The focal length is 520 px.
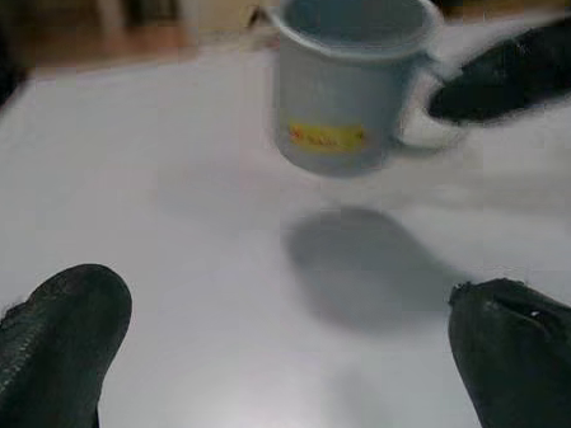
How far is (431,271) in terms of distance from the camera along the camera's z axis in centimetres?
27.7

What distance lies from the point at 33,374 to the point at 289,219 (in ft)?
0.84

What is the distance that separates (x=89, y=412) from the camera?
7.9 centimetres

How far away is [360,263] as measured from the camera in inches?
11.19

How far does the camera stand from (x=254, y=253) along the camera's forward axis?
0.29 m

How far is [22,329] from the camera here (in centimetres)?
6.7

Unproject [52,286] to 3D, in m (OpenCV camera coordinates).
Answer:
(-0.037, 0.012, 0.079)

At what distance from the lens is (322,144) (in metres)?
0.27

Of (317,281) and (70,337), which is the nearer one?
(70,337)

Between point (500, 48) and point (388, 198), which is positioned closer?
point (500, 48)

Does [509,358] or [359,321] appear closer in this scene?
[509,358]

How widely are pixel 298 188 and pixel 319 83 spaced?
10.2 cm

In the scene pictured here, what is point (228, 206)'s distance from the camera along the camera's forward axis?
0.33m

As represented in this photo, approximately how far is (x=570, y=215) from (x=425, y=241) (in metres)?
0.09

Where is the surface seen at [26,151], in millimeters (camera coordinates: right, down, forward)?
(-209, -50, 404)

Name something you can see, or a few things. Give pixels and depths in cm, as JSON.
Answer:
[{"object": "mug", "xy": [355, 73], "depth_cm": 24.1}]

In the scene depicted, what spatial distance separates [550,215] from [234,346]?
7.86 inches

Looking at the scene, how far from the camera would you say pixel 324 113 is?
26.0 centimetres
